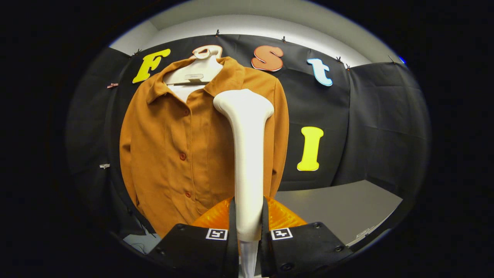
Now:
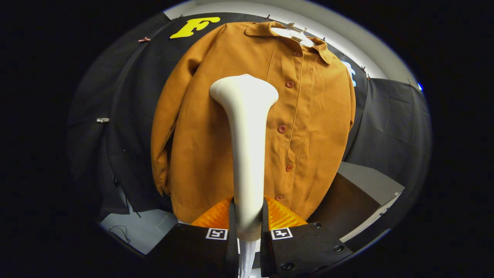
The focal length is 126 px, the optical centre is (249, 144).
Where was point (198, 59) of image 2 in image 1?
[129, 144]
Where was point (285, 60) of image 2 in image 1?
[174, 129]
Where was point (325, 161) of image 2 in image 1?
hidden
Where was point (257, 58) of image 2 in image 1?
[154, 136]
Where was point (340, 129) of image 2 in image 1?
hidden
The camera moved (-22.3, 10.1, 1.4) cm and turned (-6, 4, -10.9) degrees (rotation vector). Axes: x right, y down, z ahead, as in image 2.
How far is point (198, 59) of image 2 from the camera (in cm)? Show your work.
In image 1: (129, 144)
Lens distortion: too large to triangulate
Estimated depth ≈ 16.9 cm
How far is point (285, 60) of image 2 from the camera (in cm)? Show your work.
In image 1: (174, 129)
Lens distortion: too large to triangulate
Estimated depth ≈ 18.7 cm
